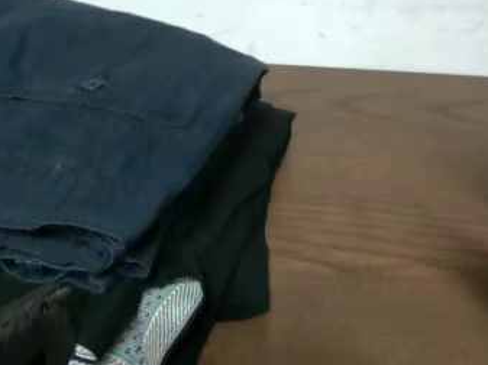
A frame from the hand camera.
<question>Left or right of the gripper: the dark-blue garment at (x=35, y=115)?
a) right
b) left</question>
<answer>b</answer>
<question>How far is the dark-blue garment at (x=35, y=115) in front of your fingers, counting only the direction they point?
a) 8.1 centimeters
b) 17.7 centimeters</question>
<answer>b</answer>
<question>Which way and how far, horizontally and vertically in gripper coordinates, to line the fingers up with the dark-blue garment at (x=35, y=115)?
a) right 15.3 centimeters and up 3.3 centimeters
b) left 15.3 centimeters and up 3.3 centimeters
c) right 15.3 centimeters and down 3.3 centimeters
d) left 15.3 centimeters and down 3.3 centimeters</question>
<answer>d</answer>
